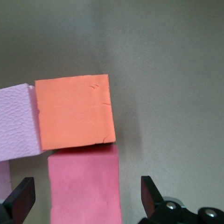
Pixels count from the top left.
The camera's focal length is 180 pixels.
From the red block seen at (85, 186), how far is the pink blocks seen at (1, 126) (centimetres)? 8.5 centimetres
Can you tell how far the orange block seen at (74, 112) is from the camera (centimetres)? 14.9 centimetres
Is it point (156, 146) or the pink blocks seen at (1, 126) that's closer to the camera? the pink blocks seen at (1, 126)
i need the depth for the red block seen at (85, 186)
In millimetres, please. 141 millimetres
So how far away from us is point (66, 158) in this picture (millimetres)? 142 millimetres
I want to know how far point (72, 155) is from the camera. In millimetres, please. 143 millimetres
